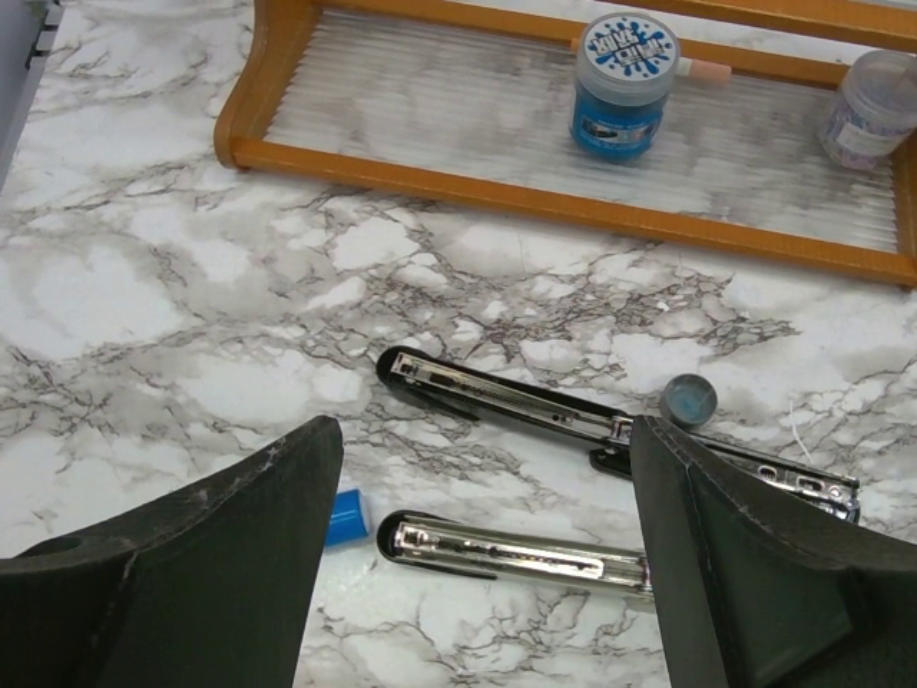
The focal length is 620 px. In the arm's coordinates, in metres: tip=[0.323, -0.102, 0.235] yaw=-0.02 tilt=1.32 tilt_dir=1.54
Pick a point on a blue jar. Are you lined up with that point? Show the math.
Blue jar: at (628, 53)
Where the gripper would land, going straight down: (487, 550)
Gap right in the image ≈ 0.083 m
Gap up in the image ≈ 0.289 m
Image right, in the arm's axes = (cos(yaw), sin(yaw)) = (cos(-0.02), sin(-0.02)) = (1.000, -0.020)
Image up, in the arm's axes = (-sin(yaw), cos(yaw)) = (0.020, 1.000)
Move = gap right · image right + gap up · image up = 0.083 · (1.000, -0.020) + 0.289 · (0.020, 1.000) = (0.089, 0.287) m
Goal = tip + move = (0.323, -0.102) + (0.089, 0.287) = (0.412, 0.185) m
Distance to move = √(0.089² + 0.287²) = 0.300 m
Lined up (within 0.02 m)? 0.300 ≥ 0.02, so no
